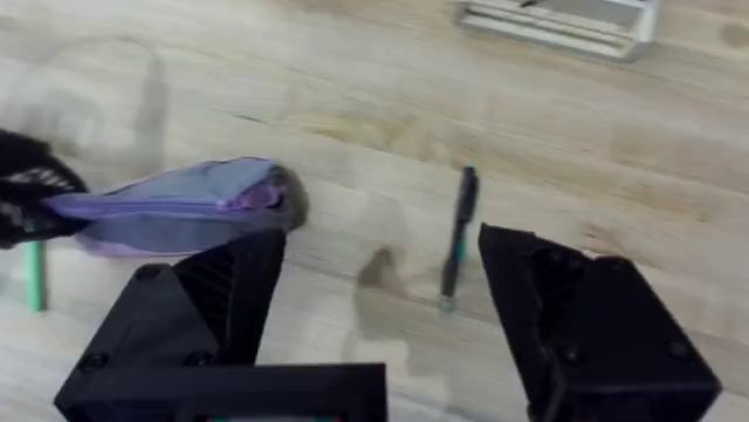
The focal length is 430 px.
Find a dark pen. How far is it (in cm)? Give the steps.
Location: (460, 235)
Edge pixels: (444, 311), (473, 167)
Apparent size = √((473 − 444)² + (311 − 167)²) = 147 px
Real size ≈ 14.3 cm
Distance from the camera = focal length × real size / apparent size = 430 × 14.3 / 147 = 41.8 cm
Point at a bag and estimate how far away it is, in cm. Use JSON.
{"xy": [176, 210], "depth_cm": 34.9}
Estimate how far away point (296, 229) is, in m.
0.43
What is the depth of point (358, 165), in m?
0.44
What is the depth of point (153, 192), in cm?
35.6
